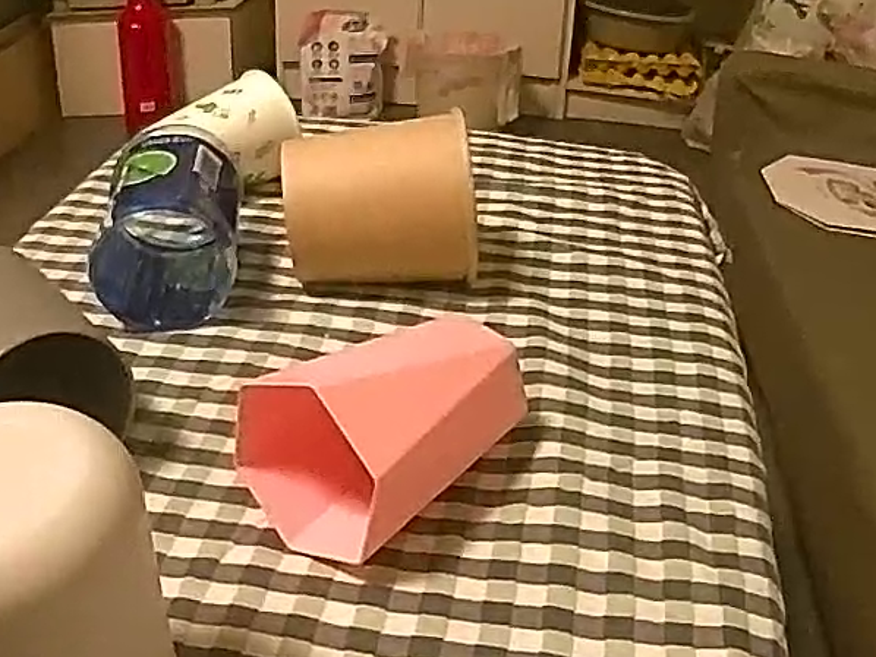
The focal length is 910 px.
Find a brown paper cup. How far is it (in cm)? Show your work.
Location: (381, 202)
Edge pixels: (285, 215), (475, 196)
Span in pixels = sqrt((475 - 285)**2 + (215 - 196)**2) = 191 px
Physical span ~ 8.8 cm
Depth = focal length * physical span / span in pixels = 910 * 8.8 / 191 = 41.9 cm
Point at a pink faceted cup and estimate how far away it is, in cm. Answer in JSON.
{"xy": [381, 441], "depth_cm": 27.4}
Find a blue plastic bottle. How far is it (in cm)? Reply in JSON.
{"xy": [169, 228], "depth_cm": 38.2}
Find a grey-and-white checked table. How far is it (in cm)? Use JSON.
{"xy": [491, 646], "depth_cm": 27.8}
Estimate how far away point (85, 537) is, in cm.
18.1
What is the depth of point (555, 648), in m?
0.277
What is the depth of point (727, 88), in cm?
112.9
